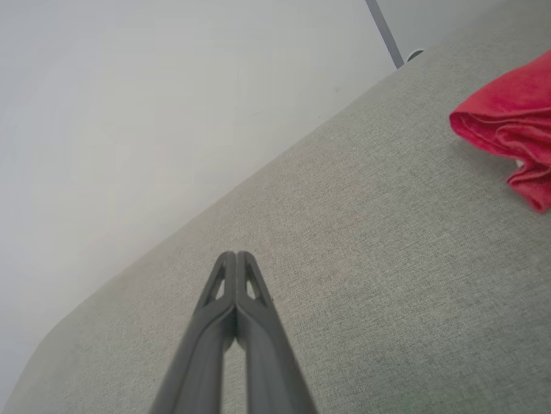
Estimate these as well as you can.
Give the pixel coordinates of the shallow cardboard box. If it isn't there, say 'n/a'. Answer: n/a
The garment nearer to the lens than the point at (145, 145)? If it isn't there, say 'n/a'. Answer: Yes
